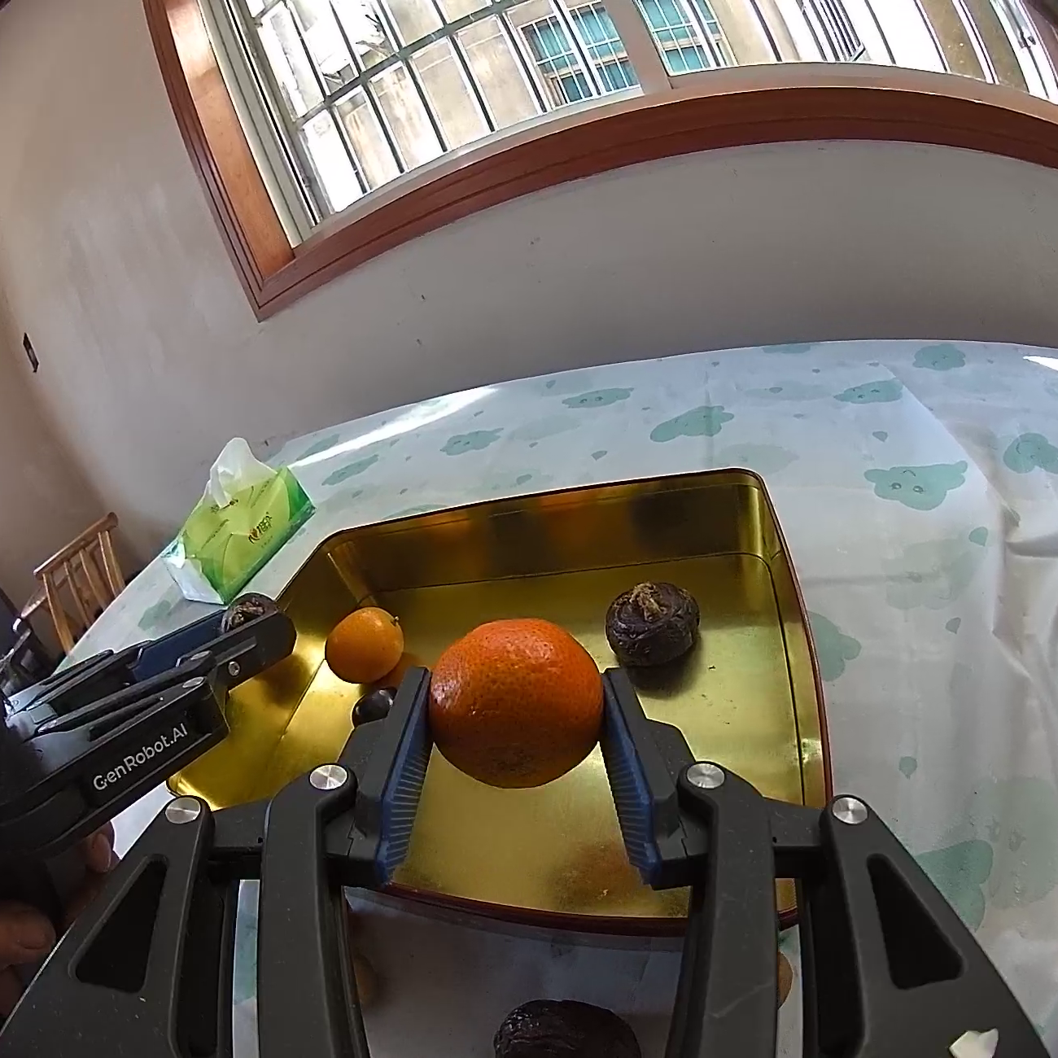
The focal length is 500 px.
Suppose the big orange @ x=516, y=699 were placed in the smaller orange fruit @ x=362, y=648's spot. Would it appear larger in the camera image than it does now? No
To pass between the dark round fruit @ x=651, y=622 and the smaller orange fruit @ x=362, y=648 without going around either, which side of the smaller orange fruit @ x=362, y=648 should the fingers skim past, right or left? Right
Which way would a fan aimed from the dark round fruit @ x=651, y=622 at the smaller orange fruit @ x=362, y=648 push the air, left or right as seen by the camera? Left
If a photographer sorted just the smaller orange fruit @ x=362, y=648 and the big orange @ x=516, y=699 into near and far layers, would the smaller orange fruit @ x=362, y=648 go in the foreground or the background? The background
